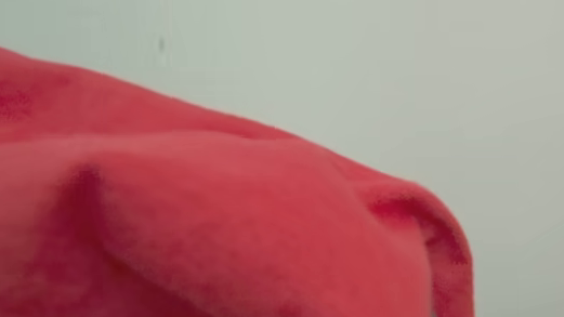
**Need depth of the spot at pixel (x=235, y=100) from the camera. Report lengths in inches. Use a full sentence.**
In camera coordinates, the spot at pixel (x=235, y=100) has a depth of 21.1 in.

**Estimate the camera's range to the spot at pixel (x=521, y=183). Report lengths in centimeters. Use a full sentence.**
The spot at pixel (x=521, y=183) sits 56.4 cm from the camera.

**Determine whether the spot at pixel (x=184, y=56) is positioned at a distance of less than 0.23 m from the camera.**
Nope.

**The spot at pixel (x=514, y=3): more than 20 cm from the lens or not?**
Yep.

